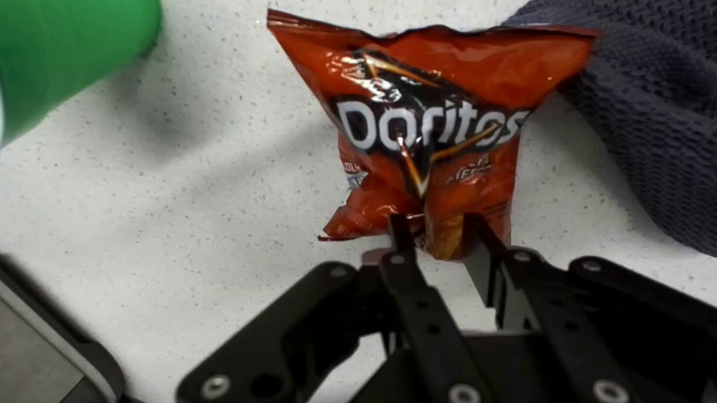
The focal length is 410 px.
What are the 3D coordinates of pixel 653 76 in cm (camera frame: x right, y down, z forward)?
(13.7, -5.6, 19.2)

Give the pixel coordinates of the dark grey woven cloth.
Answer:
[661,129]

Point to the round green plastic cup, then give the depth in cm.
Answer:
(73, 51), 15.6 cm

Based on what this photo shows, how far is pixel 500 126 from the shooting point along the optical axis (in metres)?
0.165

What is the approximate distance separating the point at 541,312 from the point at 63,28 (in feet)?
0.597

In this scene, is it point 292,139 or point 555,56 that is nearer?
point 555,56

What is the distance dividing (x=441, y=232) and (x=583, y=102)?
85 mm

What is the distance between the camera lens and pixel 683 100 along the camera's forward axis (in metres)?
0.191

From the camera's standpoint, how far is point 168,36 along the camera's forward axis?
0.738ft

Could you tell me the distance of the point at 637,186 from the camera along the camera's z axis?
20.9 cm

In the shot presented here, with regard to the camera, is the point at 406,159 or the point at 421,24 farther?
the point at 421,24

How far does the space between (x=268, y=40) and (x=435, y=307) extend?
0.586 feet

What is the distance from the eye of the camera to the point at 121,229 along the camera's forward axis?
0.309 meters

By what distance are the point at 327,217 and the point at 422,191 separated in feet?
0.398

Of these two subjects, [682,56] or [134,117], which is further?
[134,117]

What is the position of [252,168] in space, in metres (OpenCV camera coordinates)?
(-0.071, -0.018, 0.263)

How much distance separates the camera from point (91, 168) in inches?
11.13

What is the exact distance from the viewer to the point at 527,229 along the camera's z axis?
0.256m

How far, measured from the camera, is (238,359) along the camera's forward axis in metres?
0.086
